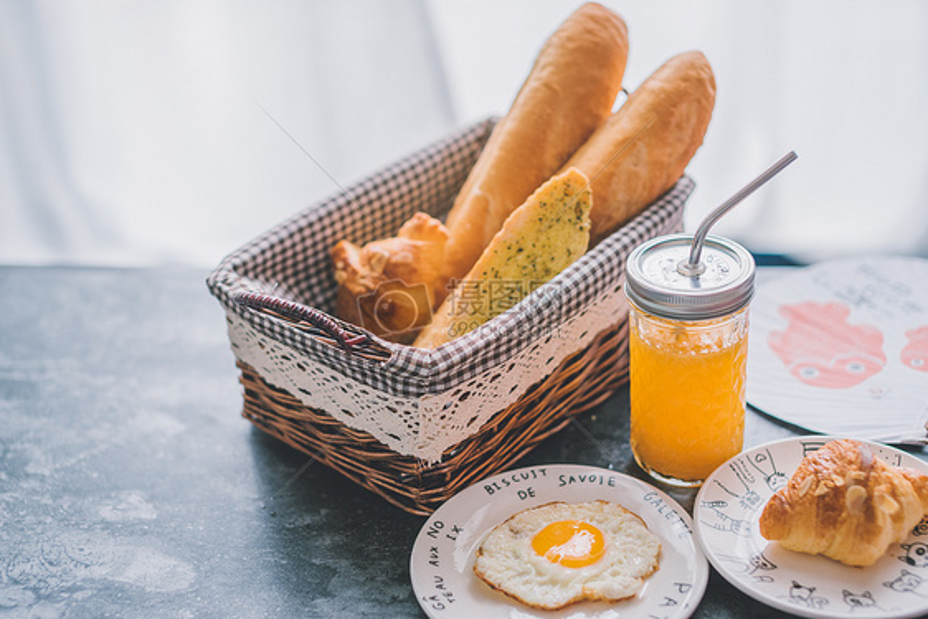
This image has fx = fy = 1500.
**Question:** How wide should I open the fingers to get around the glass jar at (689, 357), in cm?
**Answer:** The glass jar at (689, 357): about 6.7 cm.

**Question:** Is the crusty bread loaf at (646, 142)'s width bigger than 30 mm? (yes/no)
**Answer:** yes

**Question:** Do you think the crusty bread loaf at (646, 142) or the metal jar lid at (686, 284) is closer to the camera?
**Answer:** I'd say the metal jar lid.

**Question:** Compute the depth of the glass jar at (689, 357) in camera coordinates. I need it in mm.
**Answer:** Estimated at 857 mm.

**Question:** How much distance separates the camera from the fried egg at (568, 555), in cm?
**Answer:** The depth is 83.1 cm.

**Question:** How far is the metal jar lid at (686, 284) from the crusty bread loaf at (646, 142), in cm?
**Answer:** The distance is about 16.2 cm.

